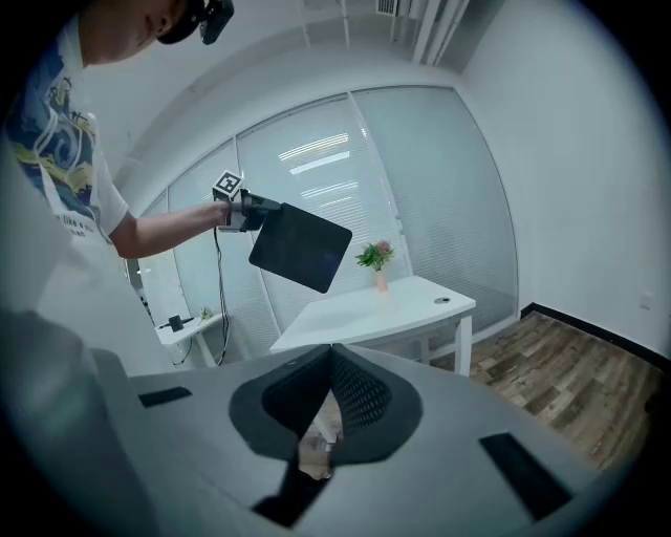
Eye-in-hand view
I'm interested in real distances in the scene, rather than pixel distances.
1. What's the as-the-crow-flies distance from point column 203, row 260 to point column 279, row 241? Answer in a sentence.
Between point column 203, row 260 and point column 279, row 241, the distance is 140.4 centimetres.
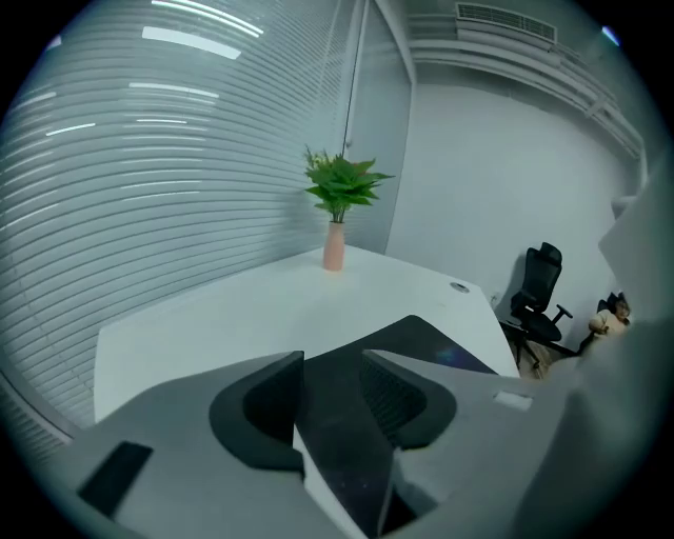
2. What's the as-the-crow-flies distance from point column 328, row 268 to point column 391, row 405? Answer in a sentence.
Between point column 328, row 268 and point column 391, row 405, the distance is 37.8 centimetres.
